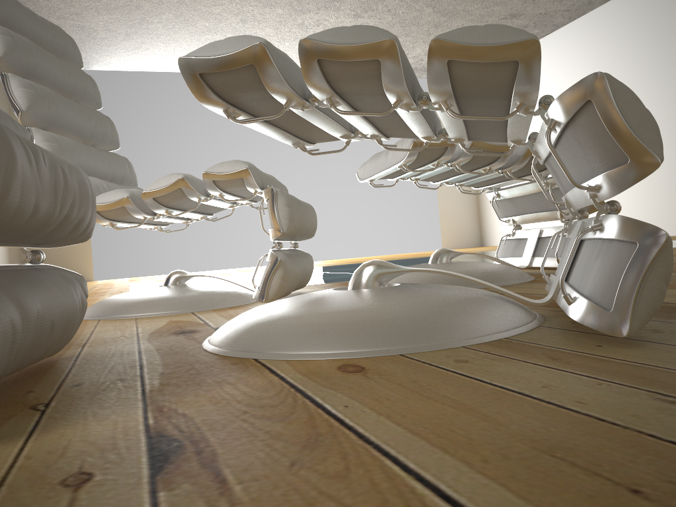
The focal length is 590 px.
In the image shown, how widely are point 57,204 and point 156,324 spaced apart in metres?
0.64

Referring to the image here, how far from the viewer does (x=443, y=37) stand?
68 cm

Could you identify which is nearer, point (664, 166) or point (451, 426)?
point (451, 426)

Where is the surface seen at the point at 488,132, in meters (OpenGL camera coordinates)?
(0.26, 0.18, -1.00)

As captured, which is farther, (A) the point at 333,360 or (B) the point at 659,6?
(B) the point at 659,6

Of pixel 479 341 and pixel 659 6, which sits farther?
pixel 659 6

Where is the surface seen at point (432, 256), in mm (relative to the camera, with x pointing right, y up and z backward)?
(289, -63, -1788)

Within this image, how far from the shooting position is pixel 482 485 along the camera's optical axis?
31 cm

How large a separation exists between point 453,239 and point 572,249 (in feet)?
25.3

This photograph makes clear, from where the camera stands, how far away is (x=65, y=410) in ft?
1.84

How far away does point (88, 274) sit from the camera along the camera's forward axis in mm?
6688

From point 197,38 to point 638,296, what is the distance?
6158mm

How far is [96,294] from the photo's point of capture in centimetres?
307

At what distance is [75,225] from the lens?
2.65ft

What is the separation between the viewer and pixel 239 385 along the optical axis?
61 cm

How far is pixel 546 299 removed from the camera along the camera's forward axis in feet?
2.96

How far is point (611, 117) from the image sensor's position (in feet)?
2.05

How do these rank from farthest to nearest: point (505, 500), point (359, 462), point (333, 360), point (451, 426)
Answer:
point (333, 360) > point (451, 426) > point (359, 462) > point (505, 500)

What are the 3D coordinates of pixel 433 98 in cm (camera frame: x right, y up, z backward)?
(12, 18, -76)

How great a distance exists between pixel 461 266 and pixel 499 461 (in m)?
1.34

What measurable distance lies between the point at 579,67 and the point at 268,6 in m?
3.48

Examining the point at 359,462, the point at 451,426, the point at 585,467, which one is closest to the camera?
the point at 585,467

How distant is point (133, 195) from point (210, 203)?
0.79ft
